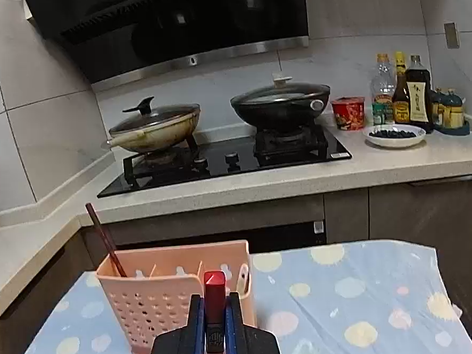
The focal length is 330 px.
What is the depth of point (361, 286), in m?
0.478
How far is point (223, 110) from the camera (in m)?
1.275
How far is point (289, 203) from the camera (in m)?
0.803
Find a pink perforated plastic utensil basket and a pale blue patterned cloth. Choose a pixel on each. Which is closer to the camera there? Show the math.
Pink perforated plastic utensil basket: pixel (150, 302), depth ~ 38.0 cm
Pale blue patterned cloth: pixel (366, 314), depth ~ 42.4 cm
Compare the depths: 38.0 < 42.4
Answer: pink perforated plastic utensil basket
